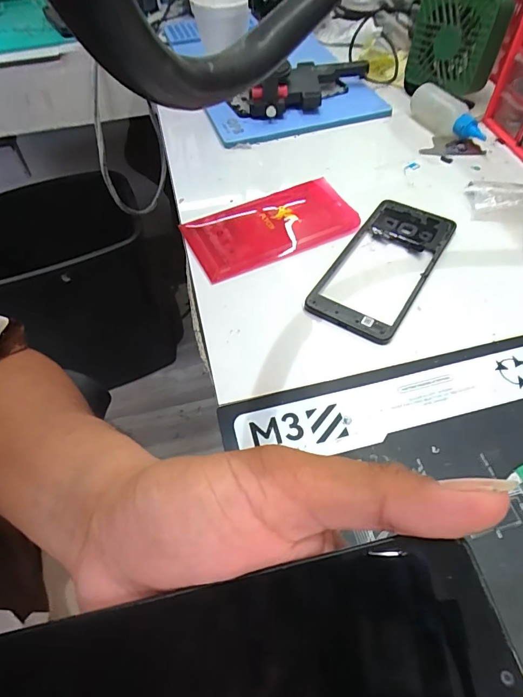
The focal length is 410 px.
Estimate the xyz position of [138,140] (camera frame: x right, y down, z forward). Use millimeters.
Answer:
(-329, -554, 1102)

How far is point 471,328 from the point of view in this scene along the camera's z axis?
327 millimetres

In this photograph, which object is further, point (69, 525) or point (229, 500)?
point (69, 525)

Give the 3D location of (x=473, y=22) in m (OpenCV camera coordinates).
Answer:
(0.238, -0.366, 0.465)

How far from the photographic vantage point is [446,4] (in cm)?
48.0

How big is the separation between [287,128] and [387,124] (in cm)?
14.1

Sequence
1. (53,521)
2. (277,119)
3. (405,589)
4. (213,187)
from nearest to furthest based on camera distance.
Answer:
(53,521), (405,589), (277,119), (213,187)

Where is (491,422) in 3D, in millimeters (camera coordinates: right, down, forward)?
(154, 50, 278)

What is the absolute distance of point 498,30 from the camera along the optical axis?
460mm

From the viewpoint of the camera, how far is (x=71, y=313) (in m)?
0.94

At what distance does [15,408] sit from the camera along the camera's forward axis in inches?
9.70

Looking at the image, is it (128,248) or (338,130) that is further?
(128,248)

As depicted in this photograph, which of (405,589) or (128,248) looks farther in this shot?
(128,248)

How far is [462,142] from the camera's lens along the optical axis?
48.2 centimetres

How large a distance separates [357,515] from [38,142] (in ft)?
4.08

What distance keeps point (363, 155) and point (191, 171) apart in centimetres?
78.9

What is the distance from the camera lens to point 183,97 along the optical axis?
14.2 centimetres

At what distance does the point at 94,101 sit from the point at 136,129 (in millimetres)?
449

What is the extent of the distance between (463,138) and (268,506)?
20.16 inches

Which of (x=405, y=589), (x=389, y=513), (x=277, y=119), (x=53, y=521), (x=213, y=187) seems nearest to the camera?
(x=389, y=513)

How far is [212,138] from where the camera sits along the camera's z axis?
999 millimetres

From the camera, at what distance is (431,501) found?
0.380 ft
